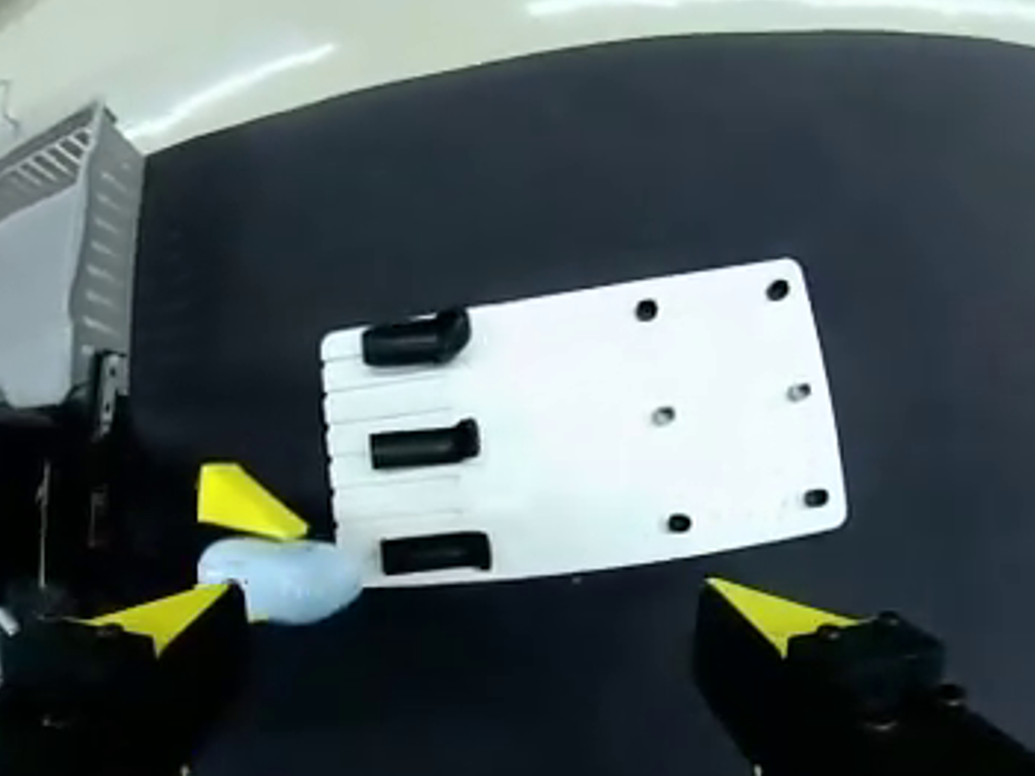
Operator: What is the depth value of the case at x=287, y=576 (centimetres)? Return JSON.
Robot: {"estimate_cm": 18.3}
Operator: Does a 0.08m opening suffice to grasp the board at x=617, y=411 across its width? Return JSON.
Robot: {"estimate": false}
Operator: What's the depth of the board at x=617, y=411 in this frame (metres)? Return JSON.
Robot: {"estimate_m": 0.342}
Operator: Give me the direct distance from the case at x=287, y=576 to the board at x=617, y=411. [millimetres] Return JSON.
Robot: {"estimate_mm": 213}
